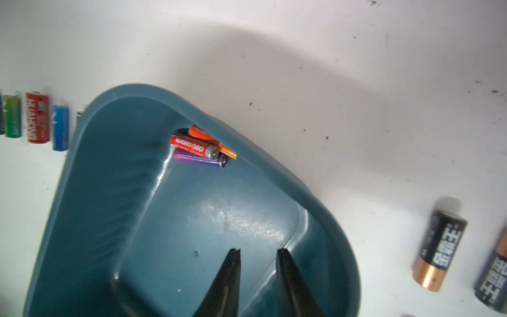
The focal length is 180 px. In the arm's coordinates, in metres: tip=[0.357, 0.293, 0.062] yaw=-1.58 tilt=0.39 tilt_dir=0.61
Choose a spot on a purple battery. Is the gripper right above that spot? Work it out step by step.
Purple battery: pixel (182, 155)
Going straight down, the gripper lands at: (269, 215)
Gap right in the picture ≈ -0.069 m
Gap up in the picture ≈ 0.044 m
Picture right, in the arm's axes = (cos(yaw), sin(yaw)) = (cos(-1.58), sin(-1.58)) = (-0.009, -1.000)
Picture up, in the arm's axes = (-sin(yaw), cos(yaw)) = (1.000, -0.009)
Move = gap right × picture right + gap up × picture up = -0.069 × (-0.009, -1.000) + 0.044 × (1.000, -0.009) = (0.045, 0.069) m
Target = tip + move = (0.357, 0.293) + (0.045, 0.069) = (0.402, 0.362) m
Length of the move = √(0.045² + 0.069²) = 0.082 m
Lined up (within 0.02 m)? 0.082 ≥ 0.02, so no
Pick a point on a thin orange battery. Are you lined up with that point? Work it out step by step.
Thin orange battery: pixel (192, 133)
Going straight down, the gripper lands at: (269, 215)
Gap right in the picture ≈ -0.057 m
Gap up in the picture ≈ 0.060 m
Picture right, in the arm's axes = (cos(yaw), sin(yaw)) = (cos(-1.58), sin(-1.58)) = (-0.009, -1.000)
Picture up, in the arm's axes = (-sin(yaw), cos(yaw)) = (1.000, -0.009)
Move = gap right × picture right + gap up × picture up = -0.057 × (-0.009, -1.000) + 0.060 × (1.000, -0.009) = (0.061, 0.056) m
Target = tip + move = (0.357, 0.293) + (0.061, 0.056) = (0.418, 0.349) m
Length of the move = √(0.061² + 0.056²) = 0.083 m
Lined up (within 0.02 m)? 0.083 ≥ 0.02, so no
